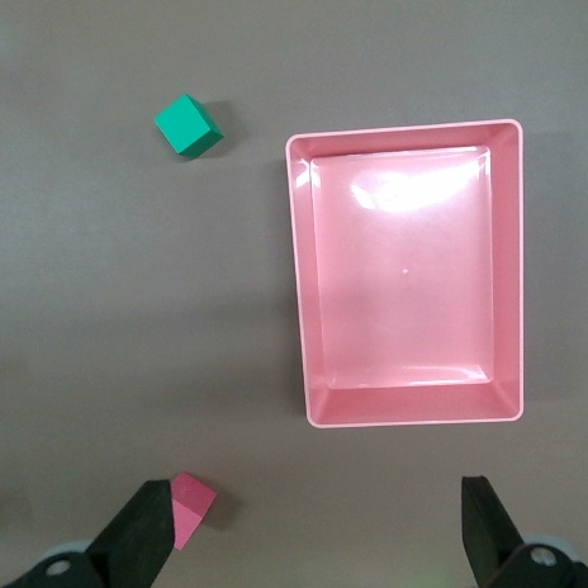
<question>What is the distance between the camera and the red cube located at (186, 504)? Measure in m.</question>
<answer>About 0.639 metres.</answer>
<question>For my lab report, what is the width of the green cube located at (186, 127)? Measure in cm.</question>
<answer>About 5.7 centimetres.</answer>
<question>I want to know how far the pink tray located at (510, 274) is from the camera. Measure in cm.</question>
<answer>About 54.5 centimetres.</answer>
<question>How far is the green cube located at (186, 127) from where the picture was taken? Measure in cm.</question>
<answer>About 55.7 centimetres.</answer>
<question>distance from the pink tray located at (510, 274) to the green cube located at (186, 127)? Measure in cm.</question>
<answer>About 40.2 centimetres.</answer>
